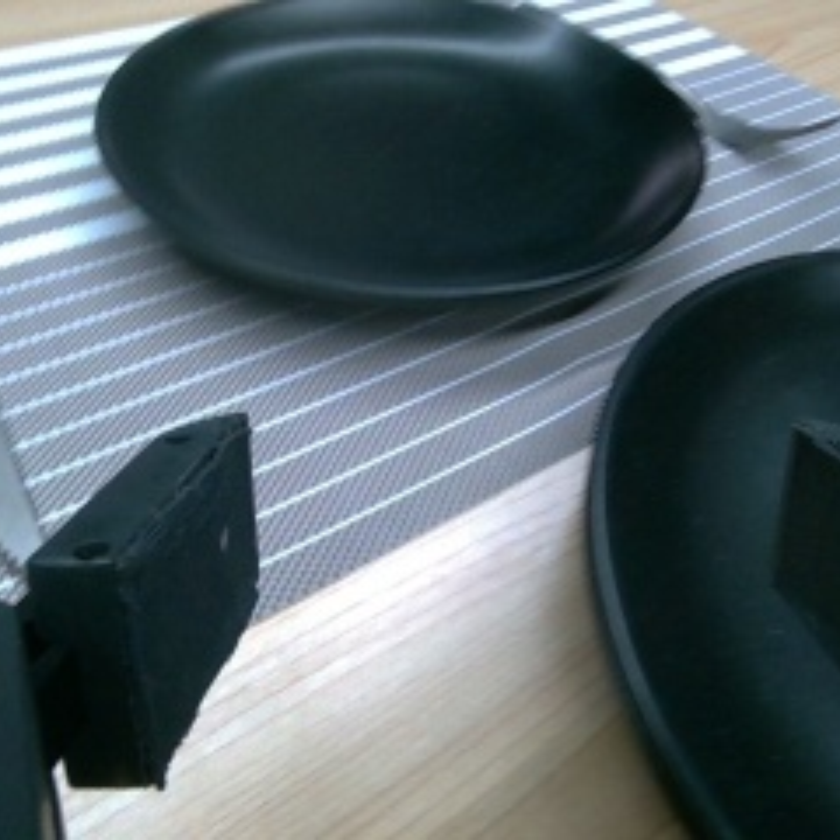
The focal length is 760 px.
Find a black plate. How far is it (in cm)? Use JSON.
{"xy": [376, 148], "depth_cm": 28.3}
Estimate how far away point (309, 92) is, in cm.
30.5
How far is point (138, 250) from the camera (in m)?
0.246
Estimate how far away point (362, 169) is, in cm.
27.4
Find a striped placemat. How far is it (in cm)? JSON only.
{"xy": [411, 411], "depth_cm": 21.2}
